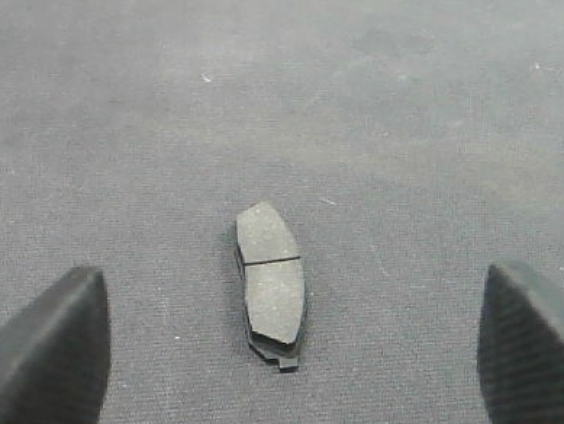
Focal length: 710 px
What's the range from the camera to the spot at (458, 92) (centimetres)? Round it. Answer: 55cm
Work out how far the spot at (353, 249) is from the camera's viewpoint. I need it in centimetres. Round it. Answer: 43cm
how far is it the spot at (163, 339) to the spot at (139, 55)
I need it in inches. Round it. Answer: 10in
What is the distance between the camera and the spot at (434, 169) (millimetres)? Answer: 482mm
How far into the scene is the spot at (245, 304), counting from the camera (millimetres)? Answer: 382mm
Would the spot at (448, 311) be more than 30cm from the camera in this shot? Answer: yes
